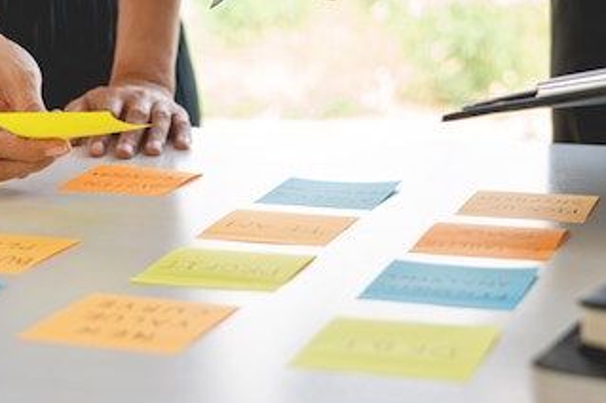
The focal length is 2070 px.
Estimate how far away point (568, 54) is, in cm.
129.7
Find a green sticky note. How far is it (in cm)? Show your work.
Location: (399, 348)
Edge pixels: (304, 348), (489, 348)
Apparent size = 489 − 304 = 185 px
True size ≈ 7.2 cm
Depth = focal length × true size ÷ apparent size = 2070 × 7.2 ÷ 185 = 80.6 cm
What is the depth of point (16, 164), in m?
1.104
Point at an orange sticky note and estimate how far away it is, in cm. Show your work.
Location: (130, 324)
Edge pixels: (19, 335), (236, 308)
Apparent size = √((236 − 19)² + (335 − 308)²) = 219 px
True size ≈ 9.0 cm
Depth = focal length × true size ÷ apparent size = 2070 × 9.0 ÷ 219 = 85.1 cm
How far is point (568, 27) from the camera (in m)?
1.299
